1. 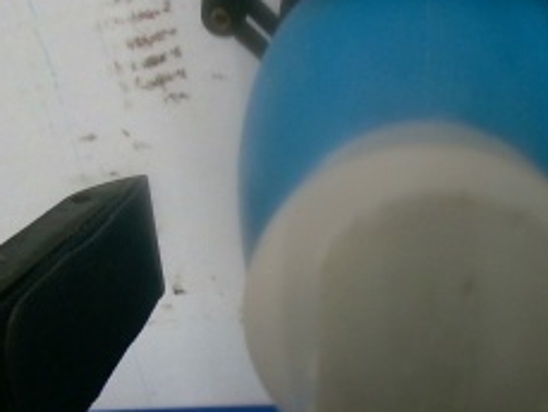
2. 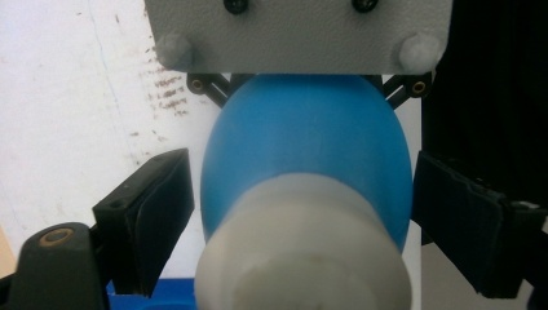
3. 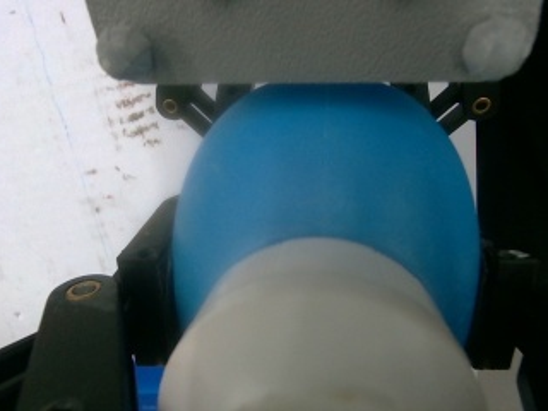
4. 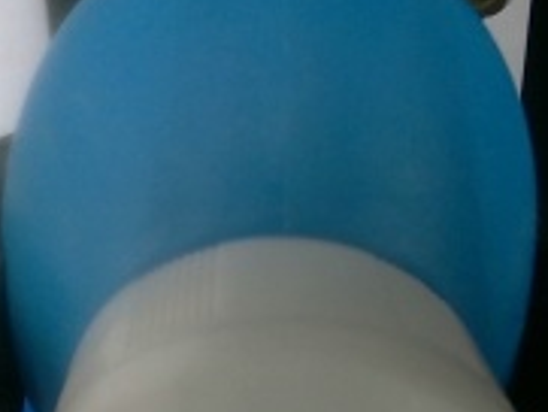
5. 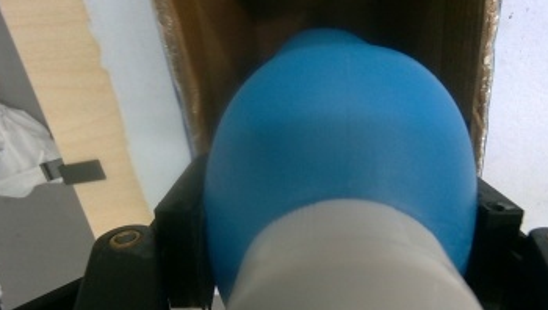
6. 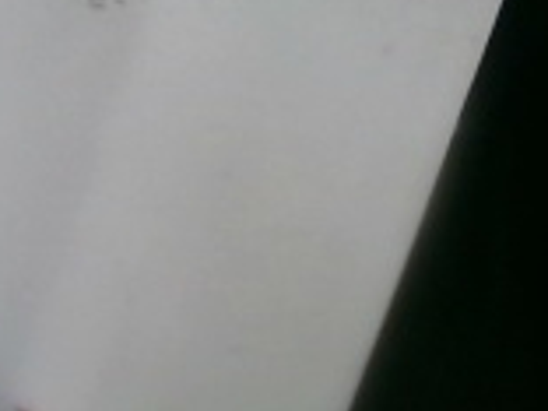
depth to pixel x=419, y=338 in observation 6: 492 millimeters
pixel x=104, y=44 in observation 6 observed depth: 309 millimeters
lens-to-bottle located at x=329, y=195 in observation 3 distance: 66 millimeters
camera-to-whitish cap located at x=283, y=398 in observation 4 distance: 50 millimeters
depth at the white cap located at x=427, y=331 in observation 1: 49 millimeters
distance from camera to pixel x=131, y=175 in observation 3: 293 millimeters
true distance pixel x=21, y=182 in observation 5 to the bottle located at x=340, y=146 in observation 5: 1307 millimeters
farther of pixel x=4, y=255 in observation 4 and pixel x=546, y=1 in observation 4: pixel x=546, y=1 in observation 4
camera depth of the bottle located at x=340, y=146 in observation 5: 68 millimeters
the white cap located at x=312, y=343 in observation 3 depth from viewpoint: 46 millimeters
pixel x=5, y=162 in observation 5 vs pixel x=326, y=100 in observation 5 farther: pixel x=5, y=162 in observation 5
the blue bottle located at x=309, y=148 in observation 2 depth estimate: 71 millimeters
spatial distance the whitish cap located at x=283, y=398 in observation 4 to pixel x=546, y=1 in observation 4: 396 millimeters
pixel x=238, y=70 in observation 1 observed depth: 280 millimeters
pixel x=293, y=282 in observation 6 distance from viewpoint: 349 millimeters
